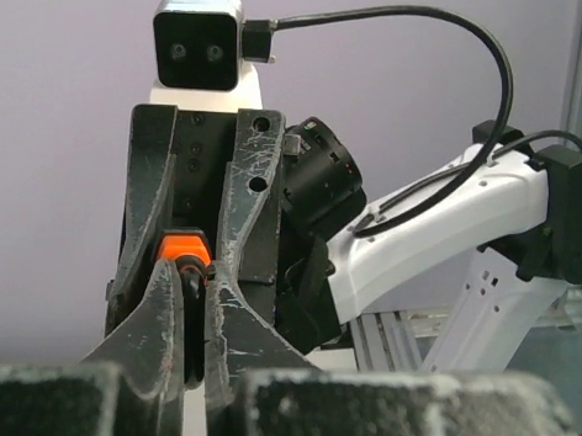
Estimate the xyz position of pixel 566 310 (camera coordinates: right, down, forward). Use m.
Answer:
(0.390, 0.134, 0.835)

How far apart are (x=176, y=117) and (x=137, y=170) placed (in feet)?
0.120

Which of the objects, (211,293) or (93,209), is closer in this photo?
(211,293)

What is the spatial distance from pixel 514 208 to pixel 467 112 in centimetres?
35.7

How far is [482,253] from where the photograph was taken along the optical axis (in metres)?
0.475

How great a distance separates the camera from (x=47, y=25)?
1.999 feet

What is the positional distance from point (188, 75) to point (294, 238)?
12.6 centimetres

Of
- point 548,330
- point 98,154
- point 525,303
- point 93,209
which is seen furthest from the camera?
point 548,330

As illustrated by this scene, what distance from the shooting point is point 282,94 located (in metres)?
0.687

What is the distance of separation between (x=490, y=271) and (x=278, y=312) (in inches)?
8.96

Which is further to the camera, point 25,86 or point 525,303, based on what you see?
point 25,86

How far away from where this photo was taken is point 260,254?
8.13 inches

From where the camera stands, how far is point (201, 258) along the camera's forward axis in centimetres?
14.5

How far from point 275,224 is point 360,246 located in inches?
6.20

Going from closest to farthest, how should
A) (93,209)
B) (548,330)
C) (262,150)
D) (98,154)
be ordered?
(262,150)
(98,154)
(93,209)
(548,330)

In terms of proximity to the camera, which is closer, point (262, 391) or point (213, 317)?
point (262, 391)

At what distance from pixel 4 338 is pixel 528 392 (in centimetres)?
101.9

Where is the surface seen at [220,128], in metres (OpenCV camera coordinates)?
(-0.030, -0.038, 0.222)

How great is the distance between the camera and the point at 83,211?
757 millimetres

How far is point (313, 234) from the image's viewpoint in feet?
1.072

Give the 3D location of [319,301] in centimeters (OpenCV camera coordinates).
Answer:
(1.6, 5.2, 33.9)

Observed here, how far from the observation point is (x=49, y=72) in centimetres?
64.1

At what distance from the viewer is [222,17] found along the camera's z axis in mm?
224
